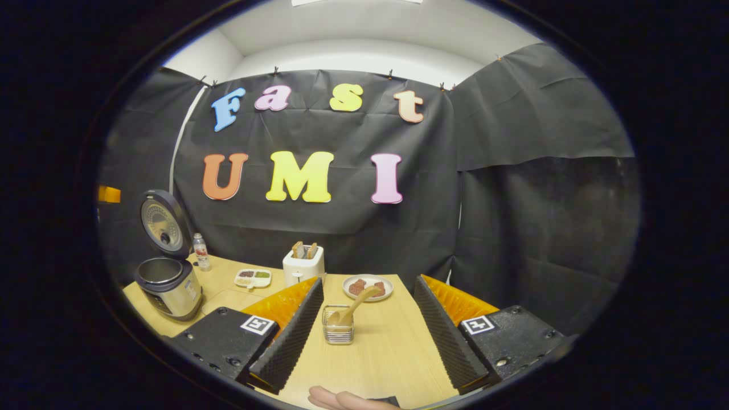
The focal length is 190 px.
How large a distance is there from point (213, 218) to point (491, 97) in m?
1.796

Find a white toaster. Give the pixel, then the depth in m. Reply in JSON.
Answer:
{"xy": [304, 265], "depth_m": 0.565}

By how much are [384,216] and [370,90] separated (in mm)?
932

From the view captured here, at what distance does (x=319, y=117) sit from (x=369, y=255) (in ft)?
3.071

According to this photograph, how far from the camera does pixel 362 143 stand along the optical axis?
948 millimetres

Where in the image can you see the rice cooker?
[168, 282]

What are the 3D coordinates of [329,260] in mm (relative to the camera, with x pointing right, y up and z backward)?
(-201, -313, -938)

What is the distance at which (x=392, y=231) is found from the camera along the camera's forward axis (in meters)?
0.973

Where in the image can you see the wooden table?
(387,359)

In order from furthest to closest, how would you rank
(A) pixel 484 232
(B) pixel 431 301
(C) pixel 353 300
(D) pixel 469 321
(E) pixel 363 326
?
(A) pixel 484 232 > (C) pixel 353 300 > (E) pixel 363 326 > (B) pixel 431 301 > (D) pixel 469 321

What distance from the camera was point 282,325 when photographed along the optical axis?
2.77 inches

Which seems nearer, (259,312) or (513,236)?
(259,312)

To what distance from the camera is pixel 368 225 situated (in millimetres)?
958

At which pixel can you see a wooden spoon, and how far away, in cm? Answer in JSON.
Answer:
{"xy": [364, 295], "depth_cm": 38.3}

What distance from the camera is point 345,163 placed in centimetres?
94.4

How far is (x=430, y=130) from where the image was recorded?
97.0 centimetres

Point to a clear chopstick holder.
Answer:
[338, 332]

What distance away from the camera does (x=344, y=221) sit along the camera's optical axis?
932 mm

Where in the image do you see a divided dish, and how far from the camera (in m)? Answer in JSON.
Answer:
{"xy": [253, 277], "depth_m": 0.623}

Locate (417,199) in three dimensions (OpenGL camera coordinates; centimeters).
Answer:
(28.4, 6.4, -99.2)

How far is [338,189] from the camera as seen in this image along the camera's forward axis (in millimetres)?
943

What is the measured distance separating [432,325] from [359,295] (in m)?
0.338
